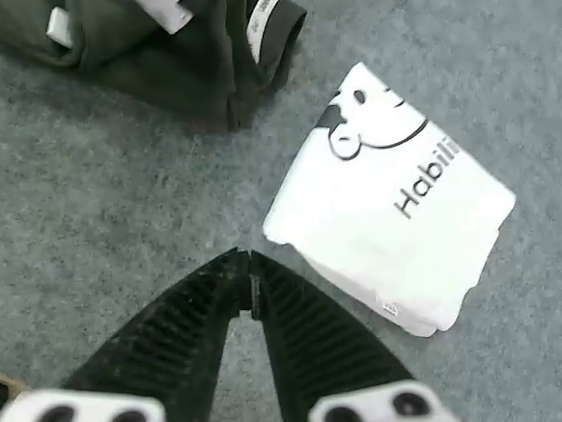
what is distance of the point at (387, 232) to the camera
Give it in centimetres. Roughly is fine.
Somewhere near 30 centimetres.

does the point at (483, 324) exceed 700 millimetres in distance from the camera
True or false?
False.

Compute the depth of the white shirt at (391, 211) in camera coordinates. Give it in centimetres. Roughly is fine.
The depth is 31 centimetres.

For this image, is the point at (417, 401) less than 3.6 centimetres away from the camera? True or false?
False.

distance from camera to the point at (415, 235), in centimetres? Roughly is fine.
31 centimetres from the camera.

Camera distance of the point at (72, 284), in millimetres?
I'd estimate 259 millimetres.

